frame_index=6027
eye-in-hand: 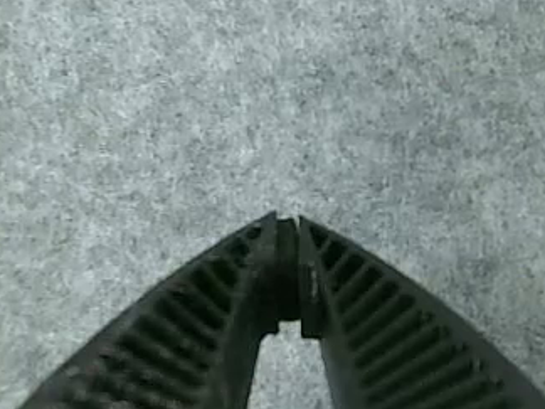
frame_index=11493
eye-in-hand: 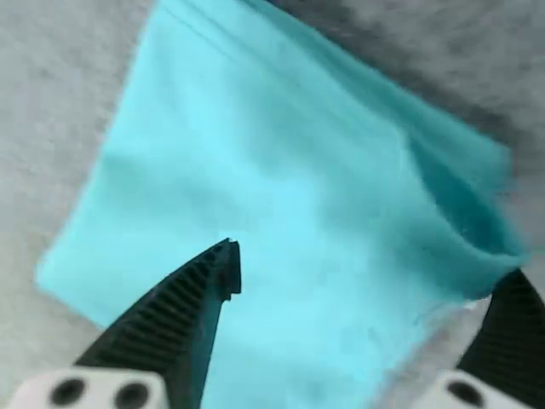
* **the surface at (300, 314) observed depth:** 185 millimetres
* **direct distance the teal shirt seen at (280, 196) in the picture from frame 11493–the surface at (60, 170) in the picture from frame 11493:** 152 millimetres
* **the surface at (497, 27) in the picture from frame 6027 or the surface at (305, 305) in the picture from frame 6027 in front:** the surface at (305, 305) in the picture from frame 6027
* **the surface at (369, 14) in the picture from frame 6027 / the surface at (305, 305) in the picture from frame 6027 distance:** 68 millimetres
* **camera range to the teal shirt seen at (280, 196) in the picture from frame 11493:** 171 millimetres
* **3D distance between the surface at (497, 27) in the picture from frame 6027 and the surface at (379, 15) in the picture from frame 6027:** 25 millimetres
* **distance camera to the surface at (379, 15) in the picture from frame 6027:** 159 millimetres
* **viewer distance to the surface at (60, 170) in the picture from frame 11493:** 241 millimetres
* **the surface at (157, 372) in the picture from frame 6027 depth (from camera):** 99 millimetres
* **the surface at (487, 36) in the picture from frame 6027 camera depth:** 157 millimetres
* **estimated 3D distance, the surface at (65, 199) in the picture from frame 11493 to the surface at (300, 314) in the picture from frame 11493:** 165 millimetres
